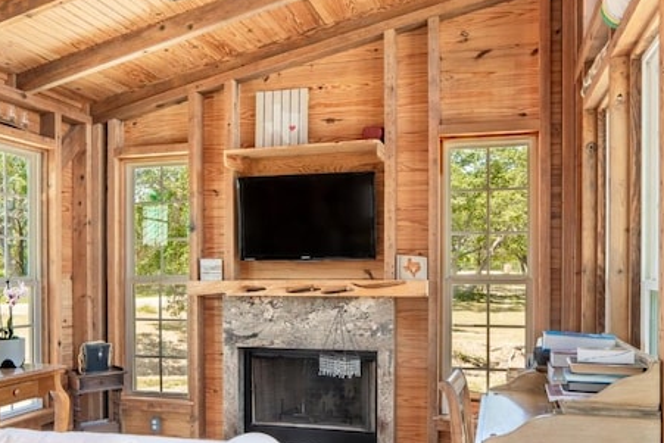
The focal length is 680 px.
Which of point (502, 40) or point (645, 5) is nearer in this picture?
point (645, 5)

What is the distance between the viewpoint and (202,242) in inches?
195

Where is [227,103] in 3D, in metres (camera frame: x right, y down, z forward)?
(-0.76, -0.85, 4.89)

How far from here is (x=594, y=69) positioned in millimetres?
3530

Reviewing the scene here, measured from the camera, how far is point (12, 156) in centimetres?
463

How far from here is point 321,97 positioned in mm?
4802

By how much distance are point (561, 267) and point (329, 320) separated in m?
1.52

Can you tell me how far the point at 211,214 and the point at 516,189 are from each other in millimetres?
2170

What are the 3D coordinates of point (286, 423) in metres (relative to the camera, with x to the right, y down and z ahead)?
(-0.32, 1.43, 4.74)

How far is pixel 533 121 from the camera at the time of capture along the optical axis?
4.34m

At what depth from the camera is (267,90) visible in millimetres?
4909

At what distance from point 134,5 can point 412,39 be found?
1.84 metres

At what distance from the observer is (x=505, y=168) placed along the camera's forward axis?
4.49m

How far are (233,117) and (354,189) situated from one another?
1059 millimetres

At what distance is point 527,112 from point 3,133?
340 centimetres

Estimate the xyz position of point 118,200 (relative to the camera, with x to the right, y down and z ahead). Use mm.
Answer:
(-1665, -161, 5196)

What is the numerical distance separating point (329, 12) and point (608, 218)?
7.30 feet

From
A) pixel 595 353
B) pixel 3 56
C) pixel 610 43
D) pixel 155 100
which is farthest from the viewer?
pixel 155 100

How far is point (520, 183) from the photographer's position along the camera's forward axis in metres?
4.46

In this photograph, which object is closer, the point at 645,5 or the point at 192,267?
the point at 645,5

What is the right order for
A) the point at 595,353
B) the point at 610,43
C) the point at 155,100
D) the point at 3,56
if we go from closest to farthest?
the point at 595,353
the point at 610,43
the point at 3,56
the point at 155,100

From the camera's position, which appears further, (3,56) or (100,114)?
(100,114)

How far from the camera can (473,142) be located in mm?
4508
